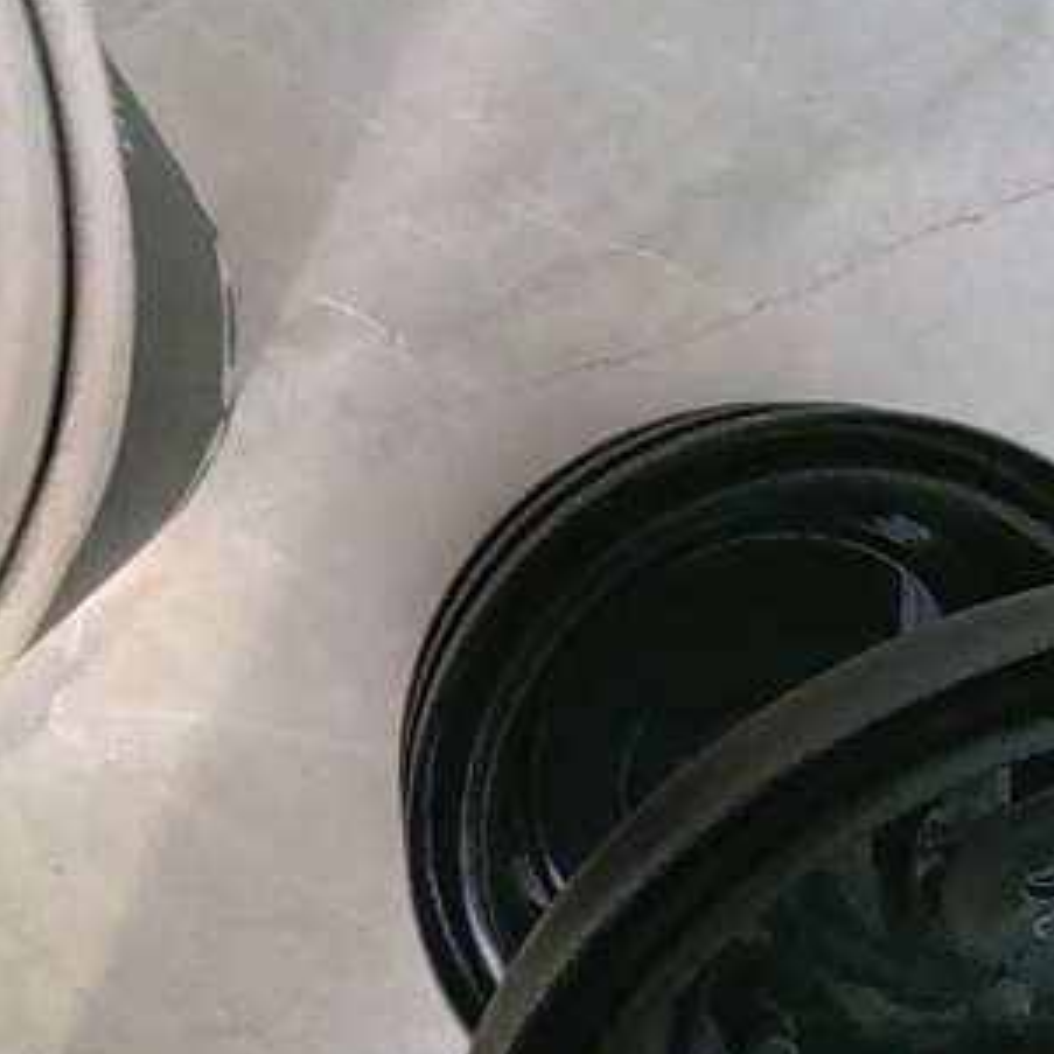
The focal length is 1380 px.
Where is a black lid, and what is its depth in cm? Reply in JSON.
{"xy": [744, 548], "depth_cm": 14.3}
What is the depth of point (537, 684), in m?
0.14
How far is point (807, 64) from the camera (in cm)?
17.9
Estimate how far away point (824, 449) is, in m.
0.14
